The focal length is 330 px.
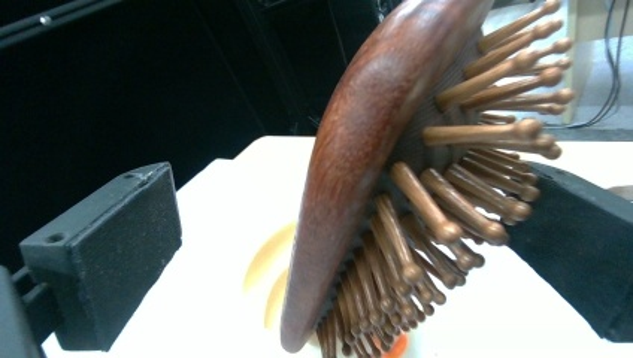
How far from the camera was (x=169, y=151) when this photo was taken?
3.883 ft

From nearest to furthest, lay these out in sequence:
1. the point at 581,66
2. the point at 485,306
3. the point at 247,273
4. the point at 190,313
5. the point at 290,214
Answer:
the point at 247,273, the point at 485,306, the point at 190,313, the point at 290,214, the point at 581,66

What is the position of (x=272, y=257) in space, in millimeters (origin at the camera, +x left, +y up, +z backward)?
(26, -47, -192)

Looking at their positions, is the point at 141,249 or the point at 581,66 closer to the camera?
the point at 141,249

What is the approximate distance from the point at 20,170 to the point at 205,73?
63.9 centimetres

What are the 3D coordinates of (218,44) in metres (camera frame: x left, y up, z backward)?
(0.375, 0.520, -1.248)

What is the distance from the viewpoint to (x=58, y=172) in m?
0.973

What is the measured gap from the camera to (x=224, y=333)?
281 millimetres

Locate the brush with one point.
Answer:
(387, 185)

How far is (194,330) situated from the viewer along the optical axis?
297 mm

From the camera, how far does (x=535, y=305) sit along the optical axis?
20.5 centimetres

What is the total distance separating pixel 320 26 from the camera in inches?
48.78

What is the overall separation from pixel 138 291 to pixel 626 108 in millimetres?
1756

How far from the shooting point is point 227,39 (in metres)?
1.232

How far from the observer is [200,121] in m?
1.243

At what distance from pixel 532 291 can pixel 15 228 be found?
49.14 inches

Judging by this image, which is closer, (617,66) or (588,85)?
(617,66)

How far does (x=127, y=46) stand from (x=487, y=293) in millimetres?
1167
